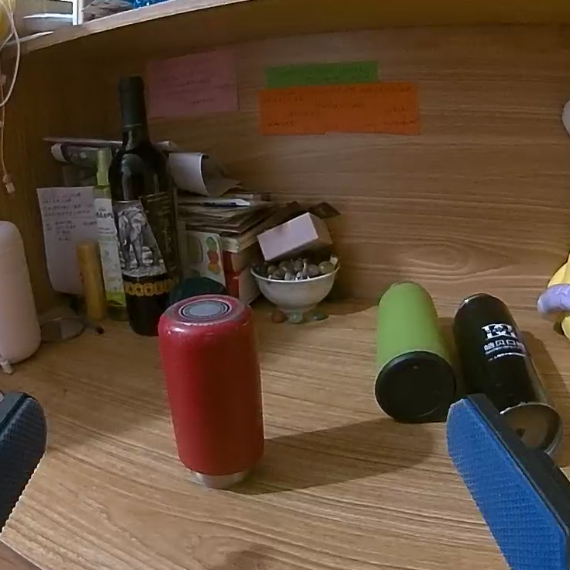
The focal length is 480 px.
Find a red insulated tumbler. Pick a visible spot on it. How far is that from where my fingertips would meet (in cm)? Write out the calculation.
Where the fingertips would meet: pixel (247, 395), depth ≈ 12.9 cm
Red insulated tumbler: pixel (207, 340), depth ≈ 26.6 cm
Ahead = object depth − fingertip depth = 26.6 − 12.9 = 13.7 cm
Right of the fingertips ≈ -2.1 cm
Down from the fingertips ≈ 0.6 cm
Straight-line distance = √(ahead² + right² + down²) = √(13.7² + (-2.1)² + 0.6²) = 13.9 cm
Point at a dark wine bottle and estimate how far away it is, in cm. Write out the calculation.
Position in the image: (143, 196)
Opposite edges: (114, 209), (174, 202)
Size in pixels = √((174 − 114)² + (209 − 202)²) = 60 px
Real size ≈ 6.7 cm
Distance from the camera = focal length × real size / size in pixels = 480 × 6.7 / 60 = 53.6 cm
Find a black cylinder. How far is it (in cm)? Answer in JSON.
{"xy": [495, 364], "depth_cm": 32.0}
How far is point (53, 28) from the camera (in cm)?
51.2
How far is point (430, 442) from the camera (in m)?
0.332
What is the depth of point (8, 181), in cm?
55.5
